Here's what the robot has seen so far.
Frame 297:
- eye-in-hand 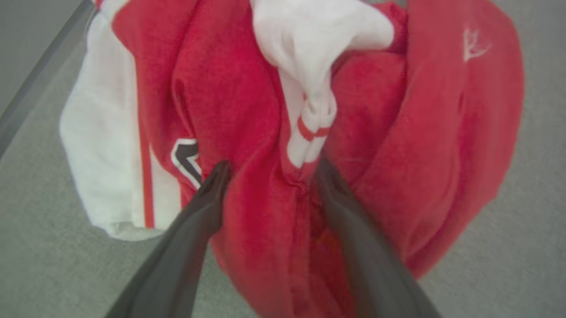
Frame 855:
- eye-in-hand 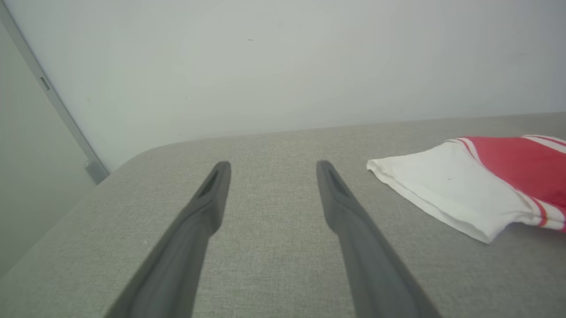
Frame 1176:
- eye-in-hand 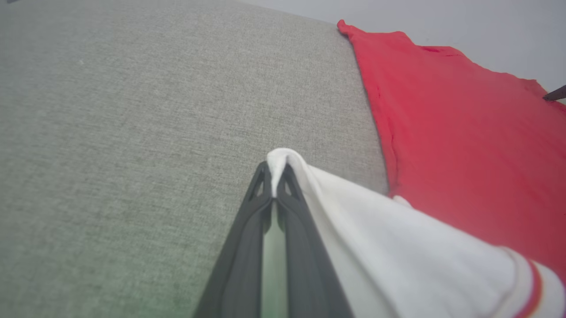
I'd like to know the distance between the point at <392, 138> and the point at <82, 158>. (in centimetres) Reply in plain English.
Measured in 3D, the distance from the point at <392, 138> to the point at <82, 158> is 19.1 centimeters.
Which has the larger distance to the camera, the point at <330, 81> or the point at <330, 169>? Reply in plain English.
Of the point at <330, 81> and the point at <330, 169>, the more remote from the camera is the point at <330, 81>.
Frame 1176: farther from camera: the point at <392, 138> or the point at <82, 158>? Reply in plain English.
Checking the point at <392, 138> against the point at <82, 158>, the farther from the camera turns out to be the point at <392, 138>.
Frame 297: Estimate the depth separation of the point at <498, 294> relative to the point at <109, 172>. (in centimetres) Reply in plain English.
Measured from the camera, the point at <498, 294> sits behind the point at <109, 172> by 3.5 centimeters.
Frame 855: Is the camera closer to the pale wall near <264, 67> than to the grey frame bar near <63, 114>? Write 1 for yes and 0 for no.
1
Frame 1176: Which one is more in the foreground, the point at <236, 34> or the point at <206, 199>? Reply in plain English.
The nearer to the camera, of the point at <236, 34> and the point at <206, 199>, is the point at <206, 199>.
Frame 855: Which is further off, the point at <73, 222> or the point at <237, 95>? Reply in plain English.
Between the point at <73, 222> and the point at <237, 95>, the greater distance from the camera belongs to the point at <237, 95>.
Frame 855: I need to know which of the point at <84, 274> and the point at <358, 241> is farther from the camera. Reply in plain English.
Between the point at <84, 274> and the point at <358, 241>, the greater distance from the camera belongs to the point at <84, 274>.
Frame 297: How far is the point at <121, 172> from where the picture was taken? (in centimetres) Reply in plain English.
Seen from the camera, the point at <121, 172> lies at a depth of 9.6 centimeters.
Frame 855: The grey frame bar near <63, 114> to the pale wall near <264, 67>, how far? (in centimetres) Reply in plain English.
The pale wall near <264, 67> lies at a distance from the grey frame bar near <63, 114> of about 63.5 centimeters.
